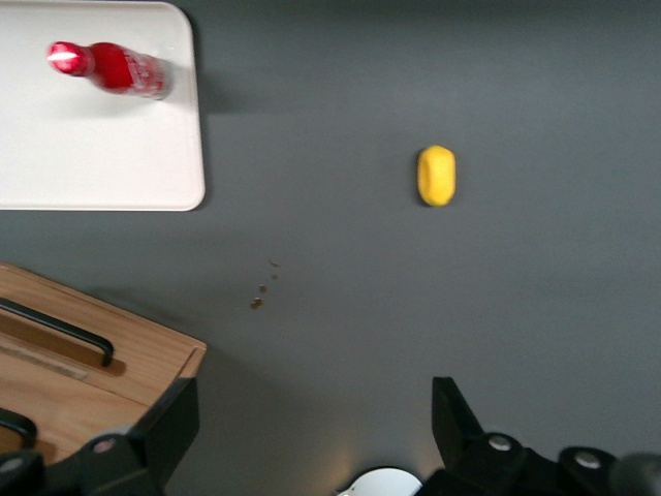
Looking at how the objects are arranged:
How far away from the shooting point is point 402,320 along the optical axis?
0.64 meters

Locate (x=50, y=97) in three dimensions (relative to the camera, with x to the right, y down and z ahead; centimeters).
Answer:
(-38.5, -20.3, 53.2)

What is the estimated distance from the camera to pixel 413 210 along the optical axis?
0.59 m

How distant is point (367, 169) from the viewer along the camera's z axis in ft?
1.87

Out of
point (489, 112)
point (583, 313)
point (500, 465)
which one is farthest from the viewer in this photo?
point (583, 313)

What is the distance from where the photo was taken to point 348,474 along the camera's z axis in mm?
738

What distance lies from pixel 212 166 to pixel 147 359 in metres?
0.28

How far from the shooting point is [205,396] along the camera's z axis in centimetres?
68.0

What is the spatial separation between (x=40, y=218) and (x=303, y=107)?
420mm

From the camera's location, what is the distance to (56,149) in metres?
0.55

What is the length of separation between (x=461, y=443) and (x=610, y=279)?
66.4cm

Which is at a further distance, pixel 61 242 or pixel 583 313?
pixel 583 313

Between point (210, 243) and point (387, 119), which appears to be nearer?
point (387, 119)

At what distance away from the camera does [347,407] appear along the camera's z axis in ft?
2.27

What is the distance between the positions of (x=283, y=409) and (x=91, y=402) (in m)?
0.32

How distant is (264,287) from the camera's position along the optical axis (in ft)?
2.04

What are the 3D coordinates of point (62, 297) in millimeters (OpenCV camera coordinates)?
(-406, 73, 587)
